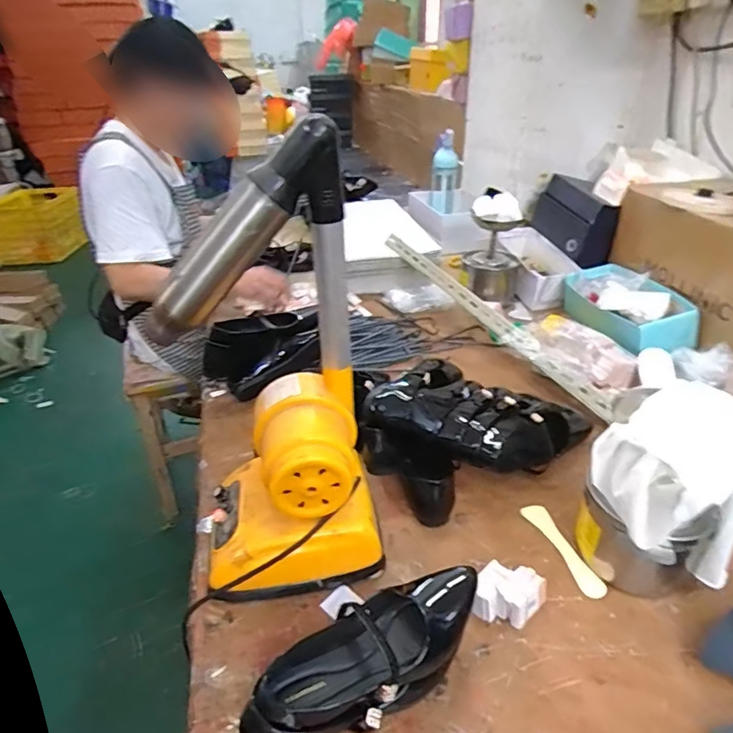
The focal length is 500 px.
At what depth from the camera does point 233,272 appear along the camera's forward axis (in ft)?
1.676

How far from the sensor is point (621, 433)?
0.515m

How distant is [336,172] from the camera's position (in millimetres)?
473

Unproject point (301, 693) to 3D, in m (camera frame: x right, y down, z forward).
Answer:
(-0.061, 0.307, 0.469)

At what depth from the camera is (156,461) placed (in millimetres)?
1554

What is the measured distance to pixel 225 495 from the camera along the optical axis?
0.665 metres

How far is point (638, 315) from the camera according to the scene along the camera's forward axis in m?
0.993

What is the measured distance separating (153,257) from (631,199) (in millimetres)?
1105

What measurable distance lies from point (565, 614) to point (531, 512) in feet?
0.479

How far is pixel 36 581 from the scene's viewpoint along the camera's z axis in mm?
1523

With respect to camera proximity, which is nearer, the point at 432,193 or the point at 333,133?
the point at 333,133

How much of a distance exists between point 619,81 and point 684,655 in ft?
4.492

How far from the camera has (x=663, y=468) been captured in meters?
0.475

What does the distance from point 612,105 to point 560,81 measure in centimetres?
16.0

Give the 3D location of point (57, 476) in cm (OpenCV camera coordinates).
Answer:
(-122.2, 43.4, 196.7)

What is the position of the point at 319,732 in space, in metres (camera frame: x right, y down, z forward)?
(-0.043, 0.330, 0.449)

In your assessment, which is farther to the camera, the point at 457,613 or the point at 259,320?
the point at 259,320

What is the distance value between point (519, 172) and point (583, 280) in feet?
1.507

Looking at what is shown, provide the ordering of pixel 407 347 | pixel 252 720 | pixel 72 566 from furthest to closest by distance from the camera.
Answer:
pixel 72 566 → pixel 407 347 → pixel 252 720

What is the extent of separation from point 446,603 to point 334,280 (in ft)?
1.199

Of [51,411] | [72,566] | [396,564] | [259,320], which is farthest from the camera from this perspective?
[51,411]

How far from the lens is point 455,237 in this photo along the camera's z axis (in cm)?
146.6

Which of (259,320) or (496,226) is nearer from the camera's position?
(259,320)
